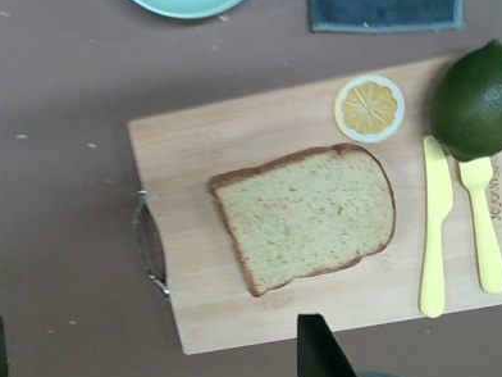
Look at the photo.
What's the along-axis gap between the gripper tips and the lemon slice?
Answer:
about 26.2 cm
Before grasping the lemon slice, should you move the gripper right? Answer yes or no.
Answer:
yes
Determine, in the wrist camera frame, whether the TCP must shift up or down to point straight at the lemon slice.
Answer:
up
